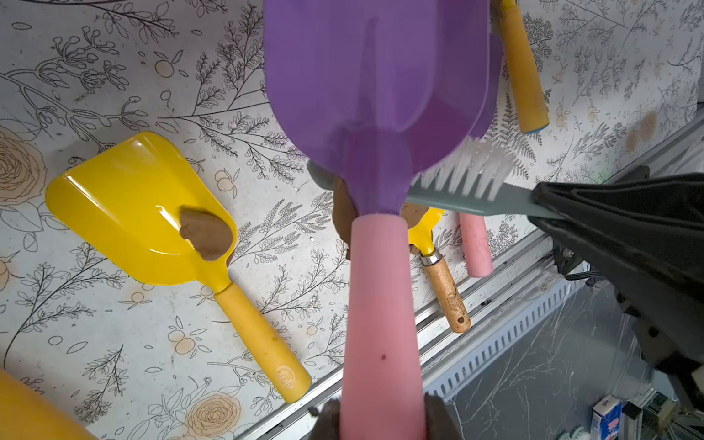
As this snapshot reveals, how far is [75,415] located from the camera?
218mm

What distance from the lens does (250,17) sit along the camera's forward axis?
0.685ft

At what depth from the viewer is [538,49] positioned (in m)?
0.304

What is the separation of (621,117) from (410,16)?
0.445 meters

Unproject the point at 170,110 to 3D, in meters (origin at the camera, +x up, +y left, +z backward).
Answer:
(0.062, 0.110, -0.204)

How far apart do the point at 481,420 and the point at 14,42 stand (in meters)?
0.533

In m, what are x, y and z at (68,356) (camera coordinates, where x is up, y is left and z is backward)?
(-0.082, 0.180, -0.210)

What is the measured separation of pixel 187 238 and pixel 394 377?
0.607ft

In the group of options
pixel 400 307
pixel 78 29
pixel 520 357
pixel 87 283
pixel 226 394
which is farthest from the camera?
pixel 520 357

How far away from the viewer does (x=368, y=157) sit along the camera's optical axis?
0.096 meters

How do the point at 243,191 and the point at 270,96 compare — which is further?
the point at 243,191

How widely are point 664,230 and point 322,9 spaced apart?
0.444 feet

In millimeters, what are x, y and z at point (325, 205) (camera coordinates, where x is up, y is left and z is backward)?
(10, 20, -253)

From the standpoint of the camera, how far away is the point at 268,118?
0.225 m

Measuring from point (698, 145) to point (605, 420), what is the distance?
484 mm

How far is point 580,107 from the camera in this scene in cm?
34.8

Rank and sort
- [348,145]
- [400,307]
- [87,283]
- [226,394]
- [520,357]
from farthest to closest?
[520,357], [226,394], [87,283], [348,145], [400,307]

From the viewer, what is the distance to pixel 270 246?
0.244m

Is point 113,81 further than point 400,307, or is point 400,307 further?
point 113,81

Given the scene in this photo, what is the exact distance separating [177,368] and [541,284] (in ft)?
1.333

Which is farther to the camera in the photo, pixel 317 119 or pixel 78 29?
pixel 78 29

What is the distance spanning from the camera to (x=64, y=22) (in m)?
0.180

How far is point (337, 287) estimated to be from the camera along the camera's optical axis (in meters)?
0.273
